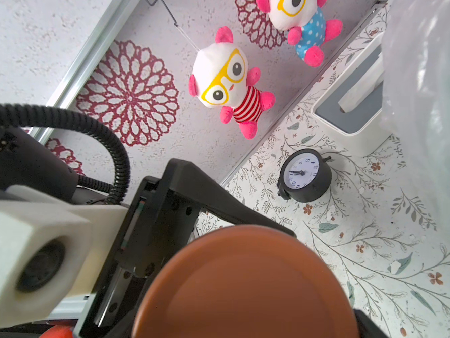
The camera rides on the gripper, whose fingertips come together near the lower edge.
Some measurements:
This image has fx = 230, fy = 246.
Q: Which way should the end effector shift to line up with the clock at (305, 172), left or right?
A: right
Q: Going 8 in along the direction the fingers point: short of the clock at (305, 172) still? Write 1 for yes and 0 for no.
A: 1
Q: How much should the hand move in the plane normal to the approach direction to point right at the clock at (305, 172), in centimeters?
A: 10.5 cm right, 5.7 cm down
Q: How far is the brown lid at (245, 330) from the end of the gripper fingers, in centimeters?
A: 1.9 cm
